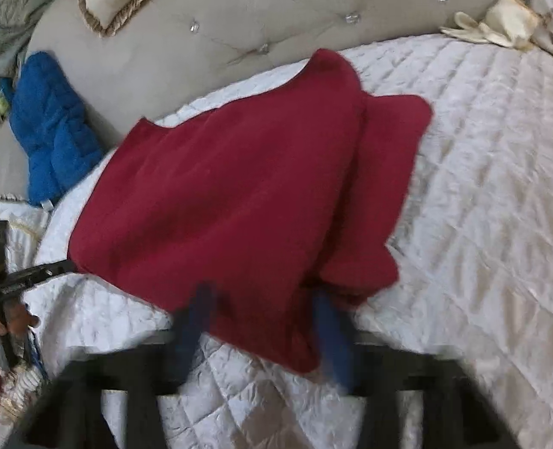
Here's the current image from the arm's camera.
the depth at the spot at <106, 138>, in cm? Use a full sentence. The depth of the spot at <106, 138> is 63.4 cm.
How far does the spot at <379, 253> lie from the point of view of this shot, in cm? Use a full sentence. The picture puts the spot at <379, 253> at a depth of 12.2 cm.
Does the photo show a bright blue quilted cushion? Answer yes or no. yes
